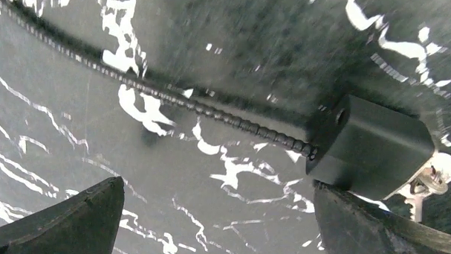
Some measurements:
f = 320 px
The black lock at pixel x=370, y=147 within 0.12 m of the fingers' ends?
Yes
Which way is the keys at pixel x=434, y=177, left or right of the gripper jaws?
Right
